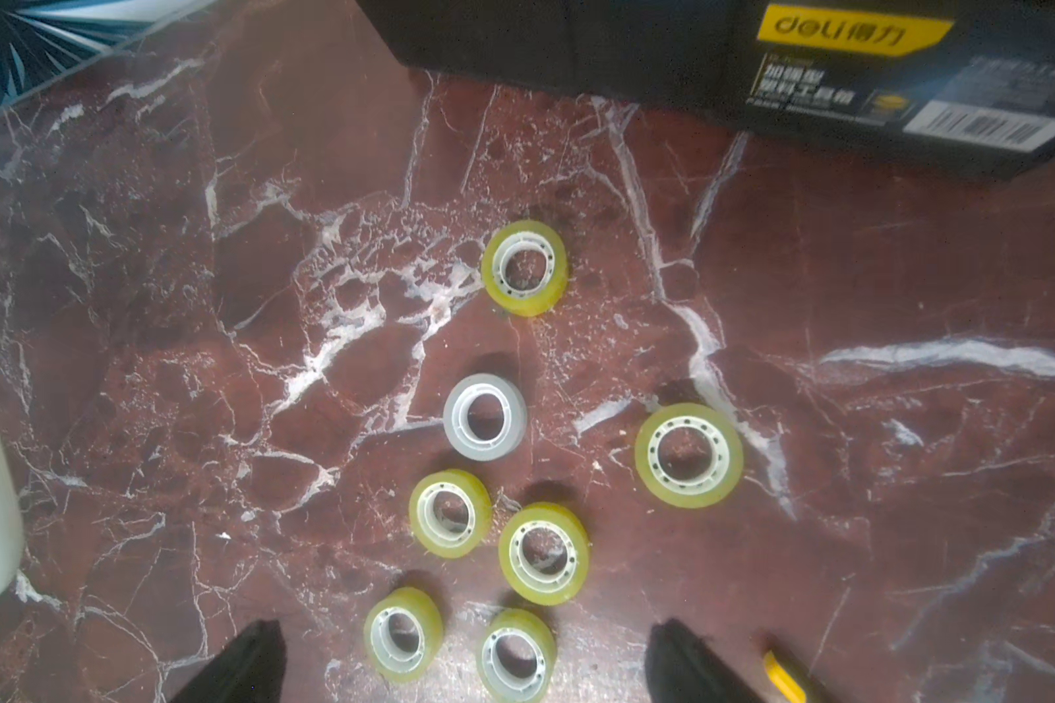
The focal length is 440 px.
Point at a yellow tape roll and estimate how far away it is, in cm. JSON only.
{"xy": [527, 235], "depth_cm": 25.3}
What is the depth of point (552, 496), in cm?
25.8
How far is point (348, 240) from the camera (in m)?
0.312
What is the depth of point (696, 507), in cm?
21.7
